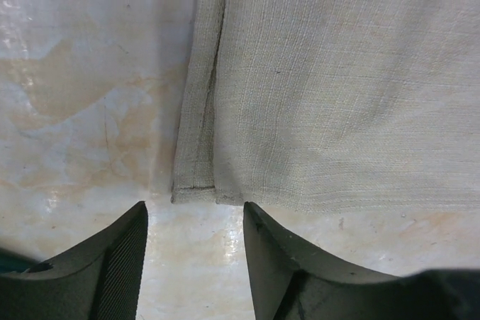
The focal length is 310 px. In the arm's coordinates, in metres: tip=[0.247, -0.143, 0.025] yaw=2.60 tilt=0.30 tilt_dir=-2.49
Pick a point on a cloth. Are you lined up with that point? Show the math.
Cloth: pixel (335, 116)
Where the gripper would land: (193, 193)
Offset right in the image ~ 0.066 m
Offset up in the image ~ 0.042 m
Image right, in the arm's axes = (cos(yaw), sin(yaw)) = (cos(2.60), sin(2.60)) = (-0.857, 0.516)
Image up, in the arm's axes = (-sin(yaw), cos(yaw)) = (-0.516, -0.857)
Move = offset right * image right + offset up * image up = 0.066 * (-0.857, 0.516) + 0.042 * (-0.516, -0.857) = (-0.078, -0.002) m
Goal = tip + move = (0.247, -0.143) + (-0.078, -0.002) = (0.169, -0.145) m
Distance to move = sqrt((-0.078)**2 + (-0.002)**2) = 0.078 m
Lined up (within 0.02 m)? 0.078 >= 0.02, so no
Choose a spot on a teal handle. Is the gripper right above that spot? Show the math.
Teal handle: pixel (1, 262)
Where the gripper would land: (193, 193)
Offset right in the image ~ -0.108 m
Offset up in the image ~ -0.038 m
Image right, in the arm's axes = (cos(yaw), sin(yaw)) = (cos(2.60), sin(2.60)) = (-0.857, 0.516)
Image up, in the arm's axes = (-sin(yaw), cos(yaw)) = (-0.516, -0.857)
Move = offset right * image right + offset up * image up = -0.108 * (-0.857, 0.516) + (-0.038) * (-0.516, -0.857) = (0.112, -0.023) m
Goal = tip + move = (0.247, -0.143) + (0.112, -0.023) = (0.359, -0.166) m
Distance to move = sqrt(0.112**2 + (-0.023)**2) = 0.114 m
Lined up (within 0.02 m)? 0.114 >= 0.02, so no
